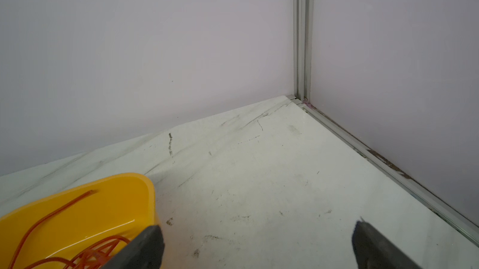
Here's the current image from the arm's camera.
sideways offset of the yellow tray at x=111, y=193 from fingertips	6.3 inches left
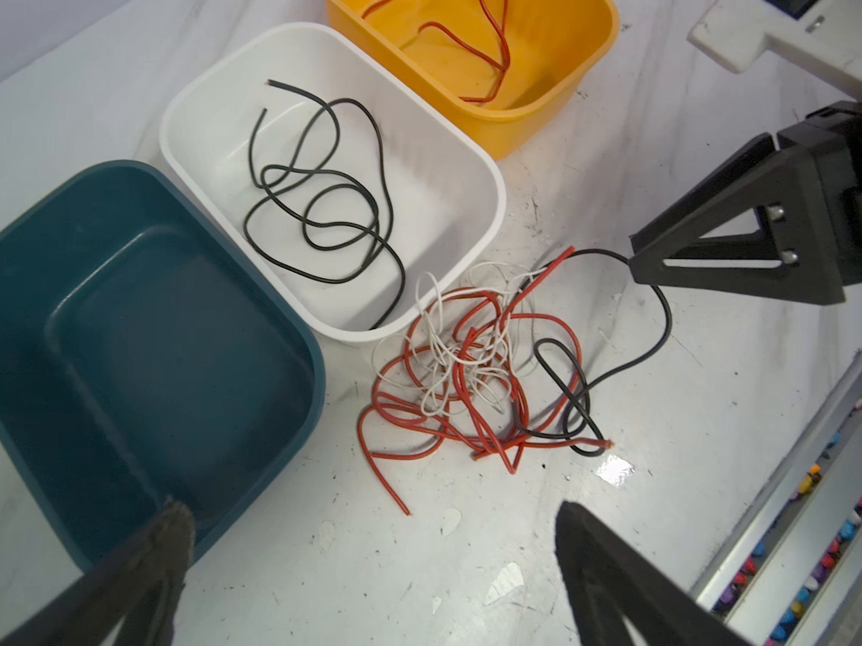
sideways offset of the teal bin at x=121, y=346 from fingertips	7.7 inches left
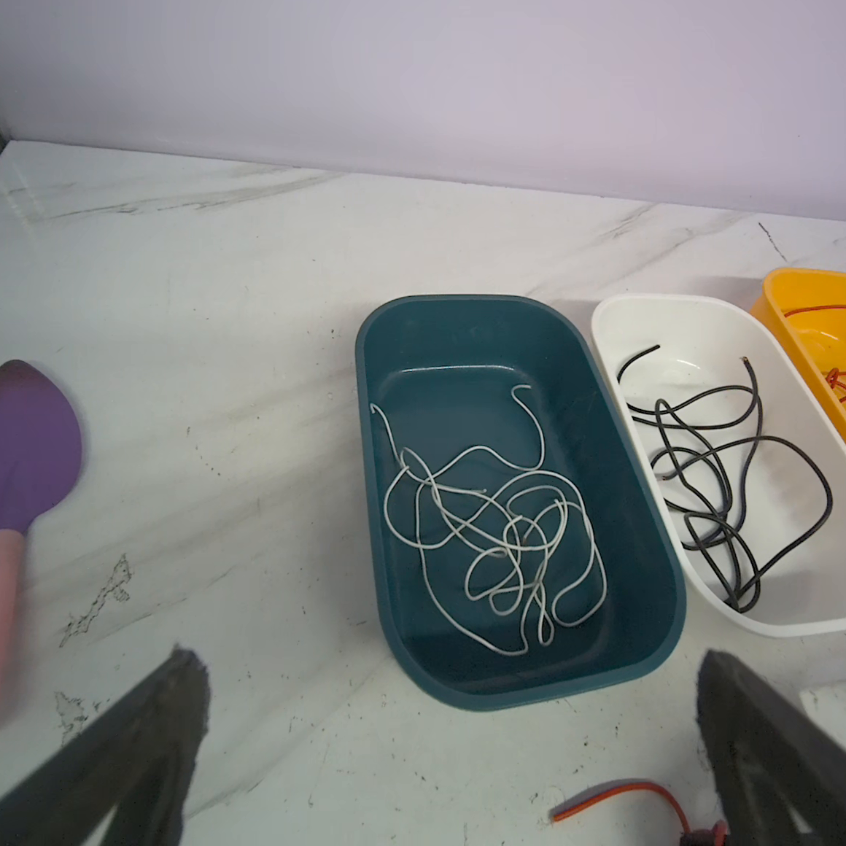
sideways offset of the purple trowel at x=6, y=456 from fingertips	10.5 inches left
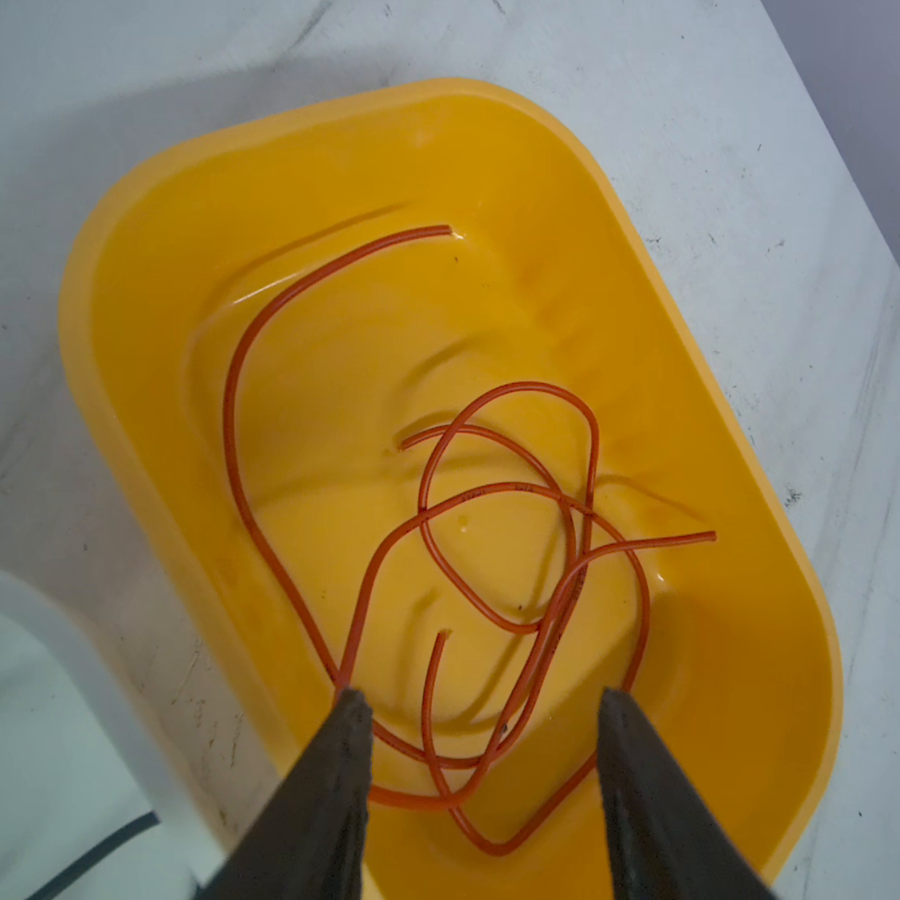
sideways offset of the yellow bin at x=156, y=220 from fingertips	3.2 inches left
